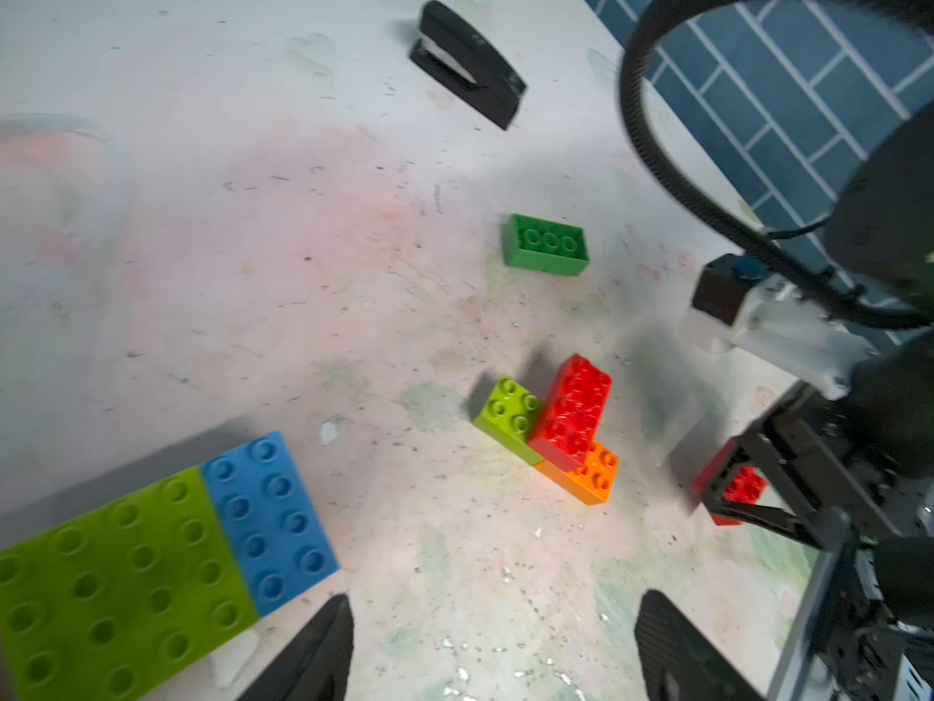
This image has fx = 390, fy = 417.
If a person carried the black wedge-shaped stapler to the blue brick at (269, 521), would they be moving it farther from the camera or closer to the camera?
closer
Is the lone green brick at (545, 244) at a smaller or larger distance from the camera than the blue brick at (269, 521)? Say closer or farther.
farther
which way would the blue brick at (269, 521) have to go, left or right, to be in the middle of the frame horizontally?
right
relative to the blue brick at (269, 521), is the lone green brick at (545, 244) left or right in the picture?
right
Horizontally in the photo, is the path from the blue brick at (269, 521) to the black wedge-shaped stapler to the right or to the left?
right
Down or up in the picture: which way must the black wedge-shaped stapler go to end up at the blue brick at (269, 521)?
down
